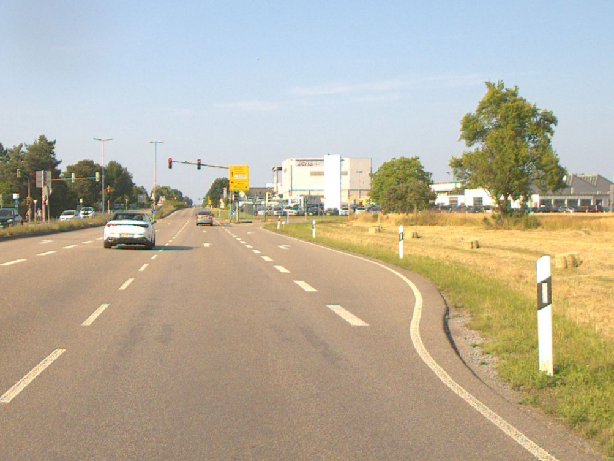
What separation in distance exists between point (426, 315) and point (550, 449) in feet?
27.8

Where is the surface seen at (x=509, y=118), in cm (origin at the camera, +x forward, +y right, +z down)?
(6426, 1286, -684)

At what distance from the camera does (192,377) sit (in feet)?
29.5

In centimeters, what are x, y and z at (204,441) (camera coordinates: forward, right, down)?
(656, -68, 134)

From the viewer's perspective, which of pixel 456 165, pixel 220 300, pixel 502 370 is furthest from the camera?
pixel 456 165

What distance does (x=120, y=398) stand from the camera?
7.99m

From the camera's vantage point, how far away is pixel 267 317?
14.4 meters

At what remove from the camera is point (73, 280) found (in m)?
20.5

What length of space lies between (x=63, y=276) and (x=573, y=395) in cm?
1504

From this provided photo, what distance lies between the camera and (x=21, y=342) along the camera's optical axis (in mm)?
11064

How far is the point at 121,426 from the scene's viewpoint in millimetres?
6937

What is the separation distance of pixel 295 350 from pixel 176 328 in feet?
7.42

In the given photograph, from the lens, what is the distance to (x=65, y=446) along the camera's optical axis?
6352 mm

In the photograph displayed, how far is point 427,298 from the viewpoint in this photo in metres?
18.4

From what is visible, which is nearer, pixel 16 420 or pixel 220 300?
pixel 16 420

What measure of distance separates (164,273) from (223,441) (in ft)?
56.7

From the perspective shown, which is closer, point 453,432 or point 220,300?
point 453,432

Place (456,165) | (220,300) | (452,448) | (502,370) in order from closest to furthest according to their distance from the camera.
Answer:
(452,448)
(502,370)
(220,300)
(456,165)

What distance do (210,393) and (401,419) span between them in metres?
1.71

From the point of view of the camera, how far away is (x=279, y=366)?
32.2ft

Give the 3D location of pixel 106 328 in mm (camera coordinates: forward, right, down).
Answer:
(12448, -2556, 1190)

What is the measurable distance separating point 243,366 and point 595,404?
340 centimetres

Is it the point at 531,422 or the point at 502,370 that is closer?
the point at 531,422
